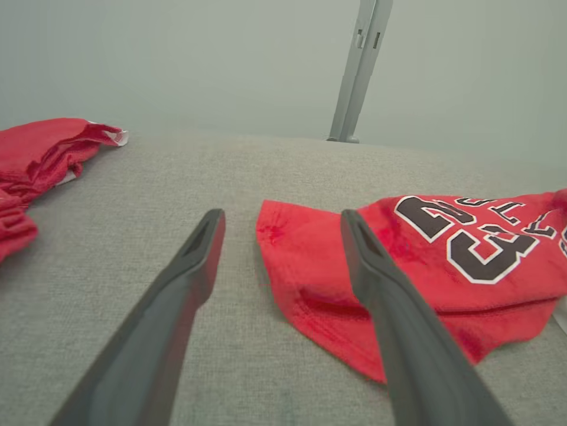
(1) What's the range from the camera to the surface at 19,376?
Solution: Around 0.154 m.
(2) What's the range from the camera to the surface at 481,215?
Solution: Around 0.264 m.
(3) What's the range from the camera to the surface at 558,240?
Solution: Around 0.233 m.
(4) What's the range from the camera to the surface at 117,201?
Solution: Around 0.267 m.
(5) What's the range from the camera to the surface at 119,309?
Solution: Around 0.190 m.
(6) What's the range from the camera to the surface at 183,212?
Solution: Around 0.267 m.
